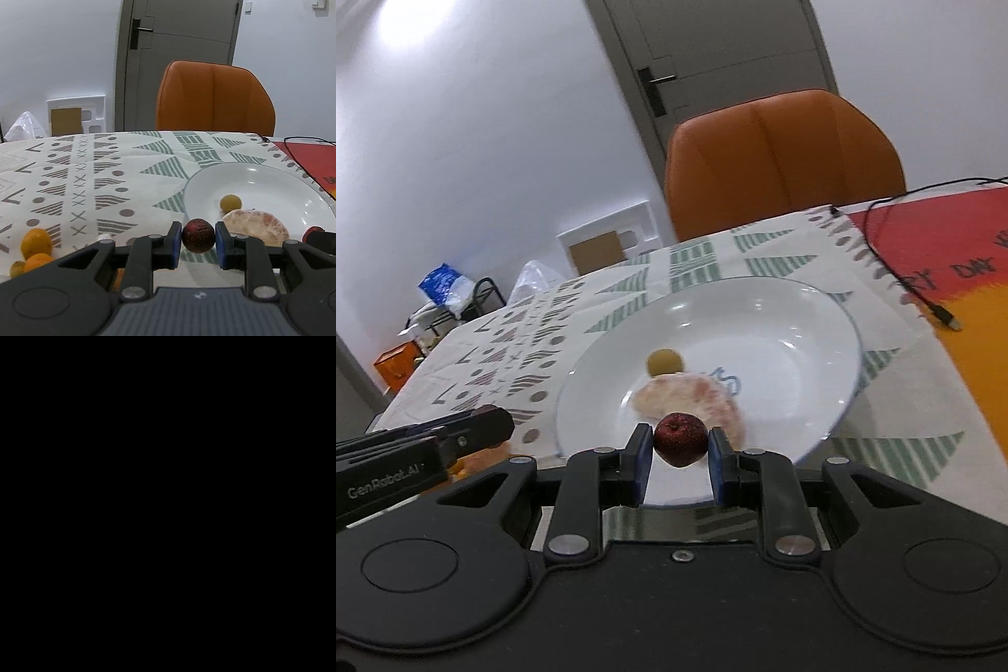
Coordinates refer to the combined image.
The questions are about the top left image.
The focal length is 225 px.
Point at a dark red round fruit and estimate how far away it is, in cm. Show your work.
Position in the image: (198, 235)
Edge pixels: (198, 218), (198, 253)
Apparent span = 253 − 218 = 35 px
Actual span ≈ 2.2 cm
Distance from the camera = focal length × actual span ÷ apparent span = 225 × 2.2 ÷ 35 = 14.1 cm
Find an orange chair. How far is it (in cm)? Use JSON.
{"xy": [216, 98], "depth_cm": 79.1}
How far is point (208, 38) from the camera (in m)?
1.47
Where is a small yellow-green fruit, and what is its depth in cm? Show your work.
Position in the image: (230, 203)
Edge pixels: (219, 207), (240, 199)
Apparent span = √((240 − 219)² + (207 − 199)²) = 22 px
Actual span ≈ 2.9 cm
Distance from the camera = focal length × actual span ÷ apparent span = 225 × 2.9 ÷ 22 = 29.7 cm
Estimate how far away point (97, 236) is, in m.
0.23
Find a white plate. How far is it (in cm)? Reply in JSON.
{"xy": [307, 192], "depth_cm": 31.1}
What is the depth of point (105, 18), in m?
1.16
